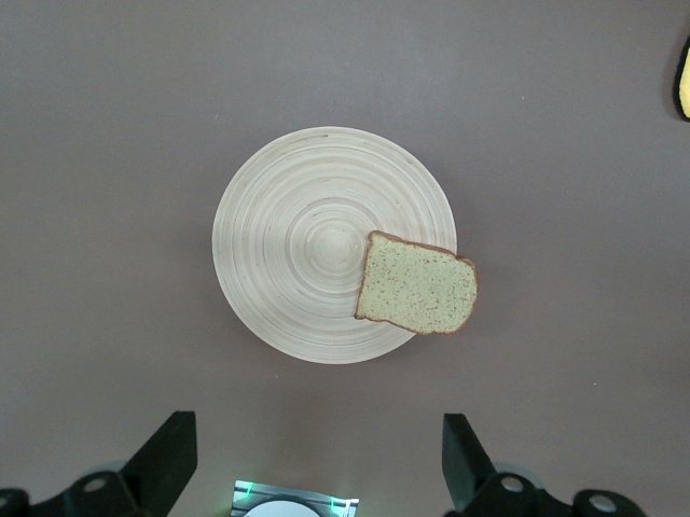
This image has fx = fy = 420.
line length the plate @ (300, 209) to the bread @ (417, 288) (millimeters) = 177
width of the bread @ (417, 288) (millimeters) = 138
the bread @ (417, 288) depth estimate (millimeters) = 515
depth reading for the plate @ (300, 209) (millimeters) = 530
